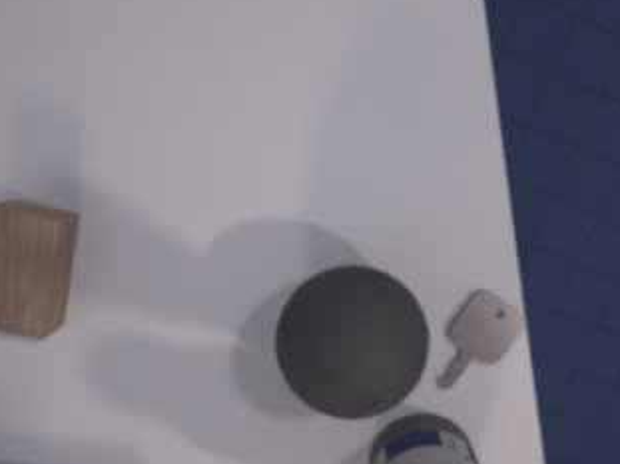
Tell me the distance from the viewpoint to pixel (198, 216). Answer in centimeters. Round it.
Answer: About 24 cm.
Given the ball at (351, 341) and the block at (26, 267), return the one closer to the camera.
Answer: The ball, I think.
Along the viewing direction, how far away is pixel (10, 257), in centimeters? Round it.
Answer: The depth is 23 cm.
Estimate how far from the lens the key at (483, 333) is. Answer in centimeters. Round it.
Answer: The depth is 24 cm.
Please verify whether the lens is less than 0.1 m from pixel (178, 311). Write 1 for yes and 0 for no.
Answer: 0
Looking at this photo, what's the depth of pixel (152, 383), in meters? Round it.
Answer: It's about 0.26 m away.
